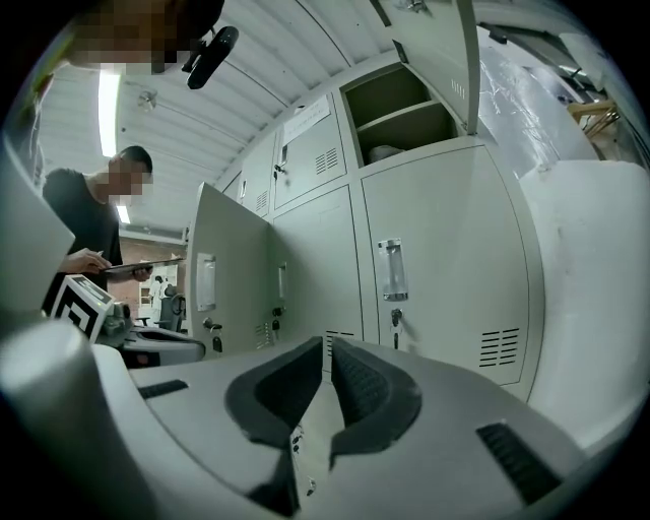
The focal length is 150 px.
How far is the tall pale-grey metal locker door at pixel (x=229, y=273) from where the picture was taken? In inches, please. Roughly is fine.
12in

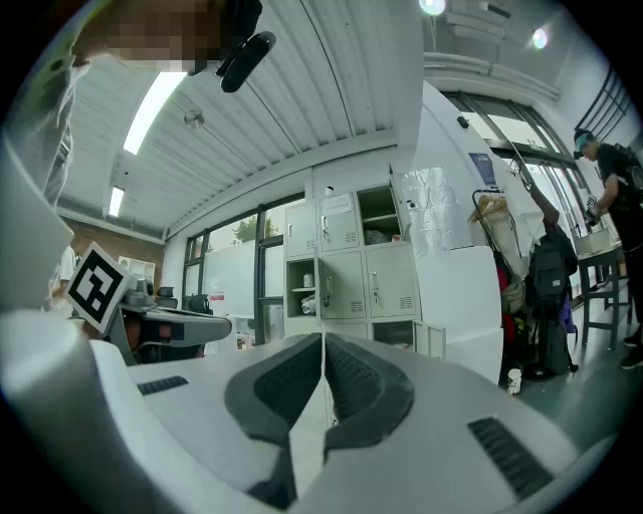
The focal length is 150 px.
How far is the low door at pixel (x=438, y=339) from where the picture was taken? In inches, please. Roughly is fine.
21in

